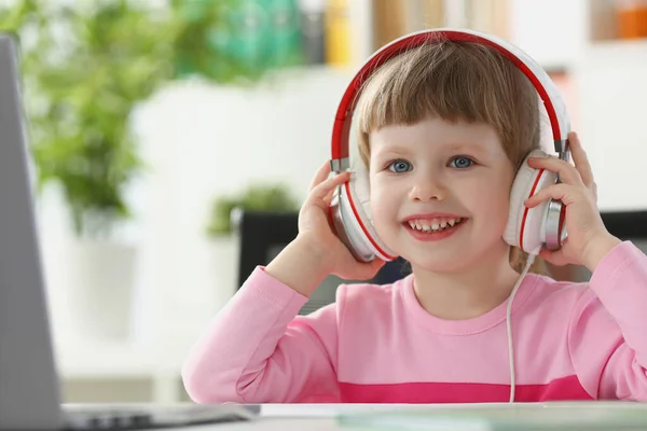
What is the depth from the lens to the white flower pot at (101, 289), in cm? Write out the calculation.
Opposite edges: (101, 239), (101, 338)
True span across the line of sight: about 28.3 cm
Span in the image = 338 - 239 = 99 px
Focal length: about 1780 px
Depth = focal length * true span / span in the image = 1780 * 28.3 / 99 = 508.8 cm
